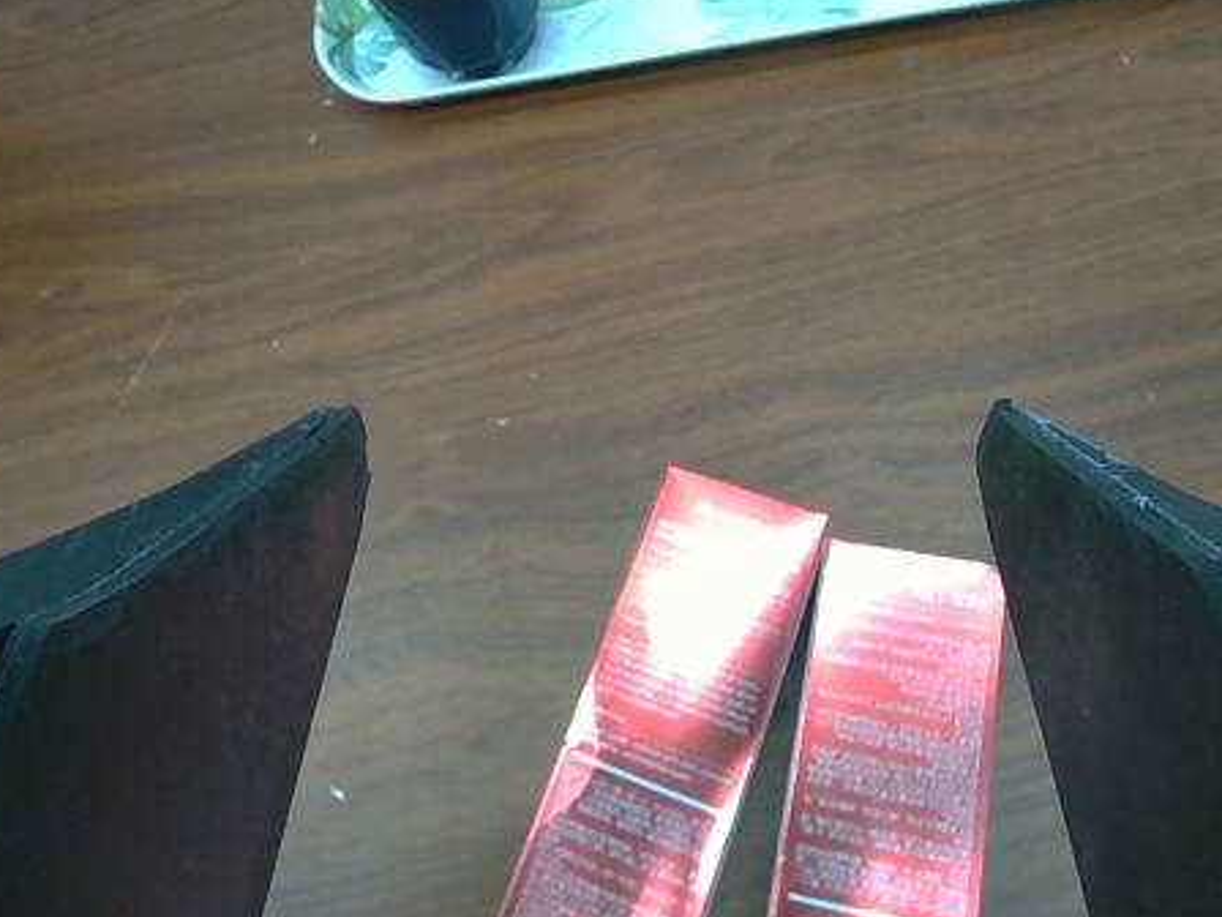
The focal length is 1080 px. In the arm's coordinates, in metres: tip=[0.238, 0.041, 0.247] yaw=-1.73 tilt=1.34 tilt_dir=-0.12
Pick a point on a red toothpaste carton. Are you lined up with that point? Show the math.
Red toothpaste carton: pixel (623, 852)
Spot straight below the gripper: (778, 645)
Error right in the picture ~ -0.047 m
Error up in the picture ~ -0.056 m
Picture right, in the arm's axes = (cos(yaw), sin(yaw)) = (cos(-1.73), sin(-1.73)) = (-0.159, -0.987)
Picture up, in the arm's axes = (-sin(yaw), cos(yaw)) = (0.987, -0.159)
Move = error right * picture right + error up * picture up = -0.047 * (-0.159, -0.987) + (-0.056) * (0.987, -0.159) = (-0.048, 0.055) m
New position = tip + move = (0.238, 0.041) + (-0.048, 0.055) = (0.190, 0.096) m
Length of the move = sqrt((-0.048)**2 + 0.055**2) = 0.073 m
Lined up (within 0.02 m)? 0.073 >= 0.02, so no
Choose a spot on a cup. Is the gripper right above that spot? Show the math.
Cup: pixel (459, 6)
Spot straight below the gripper: (778, 645)
Error right in the picture ~ -0.113 m
Error up in the picture ~ 0.238 m
Picture right, in the arm's axes = (cos(yaw), sin(yaw)) = (cos(-1.73), sin(-1.73)) = (-0.159, -0.987)
Picture up, in the arm's axes = (-sin(yaw), cos(yaw)) = (0.987, -0.159)
Move = error right * picture right + error up * picture up = -0.113 * (-0.159, -0.987) + 0.238 * (0.987, -0.159) = (0.253, 0.074) m
New position = tip + move = (0.238, 0.041) + (0.253, 0.074) = (0.491, 0.115) m
Length of the move = sqrt(0.253**2 + 0.074**2) = 0.264 m
Lined up (within 0.02 m)? 0.264 >= 0.02, so no
